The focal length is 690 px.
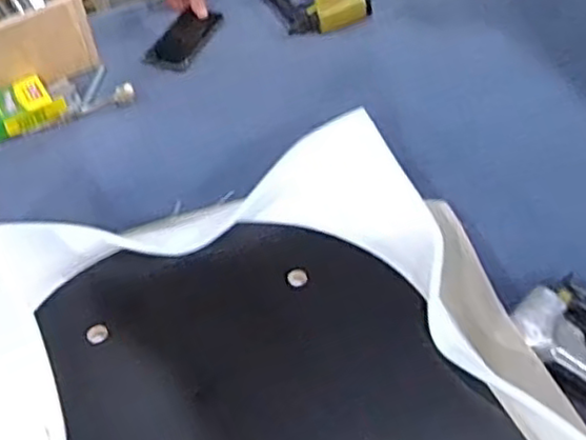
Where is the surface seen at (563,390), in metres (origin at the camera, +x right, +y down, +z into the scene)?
(0.264, 0.166, 0.731)

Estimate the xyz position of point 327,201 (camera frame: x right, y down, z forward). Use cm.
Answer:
(4.0, -2.4, 85.1)

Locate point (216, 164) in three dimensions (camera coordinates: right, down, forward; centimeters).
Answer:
(-10.7, -7.7, 94.3)

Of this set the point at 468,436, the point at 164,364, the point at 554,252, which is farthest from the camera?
the point at 554,252

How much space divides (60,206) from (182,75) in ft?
0.964

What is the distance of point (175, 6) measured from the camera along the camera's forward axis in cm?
116.1

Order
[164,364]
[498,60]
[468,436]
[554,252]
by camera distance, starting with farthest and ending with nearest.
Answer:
[498,60] → [554,252] → [164,364] → [468,436]

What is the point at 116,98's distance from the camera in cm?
102.0

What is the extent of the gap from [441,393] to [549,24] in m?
0.714

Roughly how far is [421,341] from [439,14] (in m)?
0.643

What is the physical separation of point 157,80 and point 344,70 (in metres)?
0.291

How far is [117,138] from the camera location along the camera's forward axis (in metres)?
0.984

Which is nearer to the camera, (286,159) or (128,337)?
(128,337)

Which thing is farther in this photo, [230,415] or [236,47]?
[236,47]

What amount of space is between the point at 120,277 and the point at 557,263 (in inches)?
20.10

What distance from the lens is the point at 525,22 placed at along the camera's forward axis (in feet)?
3.695

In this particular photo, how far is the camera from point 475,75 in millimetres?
1069

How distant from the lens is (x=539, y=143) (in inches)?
38.94

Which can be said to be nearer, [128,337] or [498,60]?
[128,337]

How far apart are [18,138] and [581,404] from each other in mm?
793

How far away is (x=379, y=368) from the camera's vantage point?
67.6 cm

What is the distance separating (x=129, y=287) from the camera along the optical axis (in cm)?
75.5

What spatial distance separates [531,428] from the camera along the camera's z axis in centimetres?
64.1
